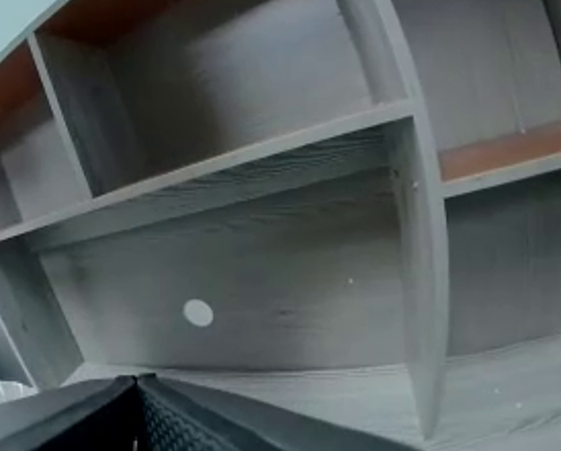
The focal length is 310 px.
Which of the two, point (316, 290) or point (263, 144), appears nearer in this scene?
point (263, 144)

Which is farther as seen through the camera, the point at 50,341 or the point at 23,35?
the point at 50,341

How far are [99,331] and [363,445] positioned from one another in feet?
2.00

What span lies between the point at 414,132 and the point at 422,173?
0.03 meters

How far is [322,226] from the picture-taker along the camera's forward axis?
41.4 centimetres

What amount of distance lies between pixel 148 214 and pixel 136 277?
0.426 feet

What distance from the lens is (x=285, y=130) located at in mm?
382

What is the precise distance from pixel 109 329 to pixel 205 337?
8.00 inches

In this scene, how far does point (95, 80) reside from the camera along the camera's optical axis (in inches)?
12.35

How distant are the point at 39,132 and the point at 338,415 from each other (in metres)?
0.66

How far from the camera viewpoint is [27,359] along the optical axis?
41.7 cm

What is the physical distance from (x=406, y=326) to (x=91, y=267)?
50.5 cm

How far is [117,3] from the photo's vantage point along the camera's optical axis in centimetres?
26.5

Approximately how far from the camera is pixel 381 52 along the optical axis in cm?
26.1

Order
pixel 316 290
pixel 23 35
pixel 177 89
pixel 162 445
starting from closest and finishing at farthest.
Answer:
pixel 162 445 < pixel 23 35 < pixel 177 89 < pixel 316 290

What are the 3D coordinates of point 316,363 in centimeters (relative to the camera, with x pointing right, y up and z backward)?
(6.5, -21.0, -48.6)

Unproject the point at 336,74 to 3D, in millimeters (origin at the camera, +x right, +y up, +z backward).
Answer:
(72, 167, -355)

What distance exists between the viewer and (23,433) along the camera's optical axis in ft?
0.15

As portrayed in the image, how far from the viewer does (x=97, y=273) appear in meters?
0.48

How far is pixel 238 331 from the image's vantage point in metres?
0.48

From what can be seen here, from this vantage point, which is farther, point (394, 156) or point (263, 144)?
point (394, 156)

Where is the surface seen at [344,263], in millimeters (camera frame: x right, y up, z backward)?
(84, -48, -428)

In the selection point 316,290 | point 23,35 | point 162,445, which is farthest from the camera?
point 316,290
